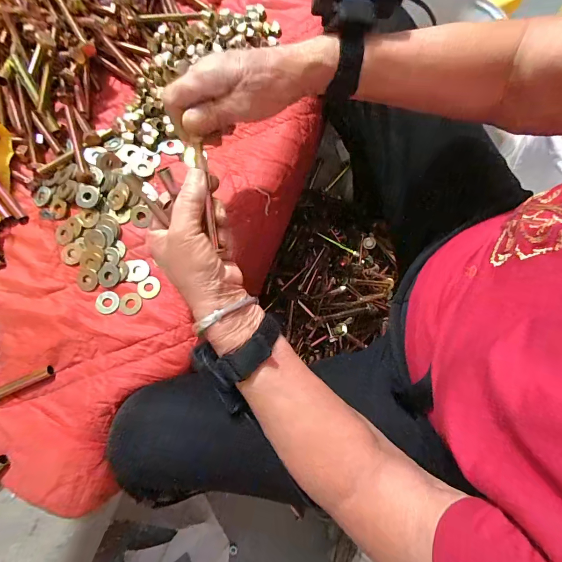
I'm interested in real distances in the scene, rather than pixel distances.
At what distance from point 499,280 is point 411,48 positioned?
0.673 feet

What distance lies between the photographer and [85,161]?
0.370 metres

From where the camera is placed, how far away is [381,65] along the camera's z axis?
0.273m

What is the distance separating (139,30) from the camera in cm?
40.6

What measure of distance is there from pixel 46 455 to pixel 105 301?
16.1 cm

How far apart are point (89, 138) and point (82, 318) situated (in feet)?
0.695

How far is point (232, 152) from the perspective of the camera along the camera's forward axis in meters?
0.390

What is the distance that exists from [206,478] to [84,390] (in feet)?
0.503

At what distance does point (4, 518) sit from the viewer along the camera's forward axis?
324 mm

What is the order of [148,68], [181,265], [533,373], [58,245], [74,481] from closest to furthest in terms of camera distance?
1. [533,373]
2. [181,265]
3. [74,481]
4. [58,245]
5. [148,68]

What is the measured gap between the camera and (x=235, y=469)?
33.0 centimetres

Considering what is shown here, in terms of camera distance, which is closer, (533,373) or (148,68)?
(533,373)

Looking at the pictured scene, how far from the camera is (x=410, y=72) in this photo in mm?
278

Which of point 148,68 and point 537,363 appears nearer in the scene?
point 537,363

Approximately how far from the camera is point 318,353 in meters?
0.643

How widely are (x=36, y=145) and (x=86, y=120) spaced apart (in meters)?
0.065

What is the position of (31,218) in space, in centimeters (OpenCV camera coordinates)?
(-29.0, -7.3, 37.3)

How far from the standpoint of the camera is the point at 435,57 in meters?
0.270

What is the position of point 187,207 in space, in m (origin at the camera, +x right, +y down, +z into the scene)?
(-0.075, -0.059, 0.257)

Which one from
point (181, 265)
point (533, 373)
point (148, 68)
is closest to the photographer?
point (533, 373)

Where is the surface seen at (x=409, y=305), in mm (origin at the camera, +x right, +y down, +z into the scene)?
(135, 26, 337)

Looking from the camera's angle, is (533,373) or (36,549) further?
(36,549)

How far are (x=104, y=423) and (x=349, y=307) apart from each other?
1.377ft
